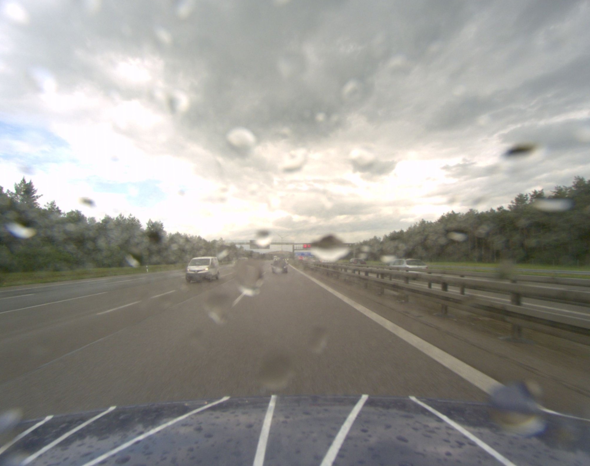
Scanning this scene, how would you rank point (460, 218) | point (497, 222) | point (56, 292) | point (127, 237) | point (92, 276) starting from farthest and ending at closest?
point (460, 218) > point (497, 222) > point (127, 237) > point (92, 276) > point (56, 292)

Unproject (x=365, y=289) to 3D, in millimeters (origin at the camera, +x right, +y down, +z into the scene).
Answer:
(3200, 2678, 12627)

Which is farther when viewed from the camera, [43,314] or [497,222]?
[497,222]

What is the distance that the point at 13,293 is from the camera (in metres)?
14.4

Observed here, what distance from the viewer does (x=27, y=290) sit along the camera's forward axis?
52.9ft

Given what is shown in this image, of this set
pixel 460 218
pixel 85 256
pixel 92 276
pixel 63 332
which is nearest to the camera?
pixel 63 332

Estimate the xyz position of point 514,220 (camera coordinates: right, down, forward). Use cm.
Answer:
(4309, -211, 5771)

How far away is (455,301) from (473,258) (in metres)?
76.2

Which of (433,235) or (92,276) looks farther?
(433,235)

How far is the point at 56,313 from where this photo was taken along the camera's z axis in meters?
8.22

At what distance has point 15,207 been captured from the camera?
1198 inches

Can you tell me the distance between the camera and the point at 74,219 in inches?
1868

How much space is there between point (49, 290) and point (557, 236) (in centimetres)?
6459

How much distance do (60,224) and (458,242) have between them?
89.2 metres

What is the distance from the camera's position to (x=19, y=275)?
2416 centimetres

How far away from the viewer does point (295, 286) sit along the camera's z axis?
15.3m

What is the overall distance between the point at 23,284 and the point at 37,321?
750 inches

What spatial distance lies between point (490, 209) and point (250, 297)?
261ft

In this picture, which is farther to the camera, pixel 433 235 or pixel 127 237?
pixel 433 235

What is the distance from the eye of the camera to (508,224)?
57905 millimetres

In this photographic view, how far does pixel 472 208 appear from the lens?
70.9m

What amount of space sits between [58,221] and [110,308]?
44.2m

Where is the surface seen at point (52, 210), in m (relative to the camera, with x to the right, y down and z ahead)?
(-43.16, -3.94, 44.93)
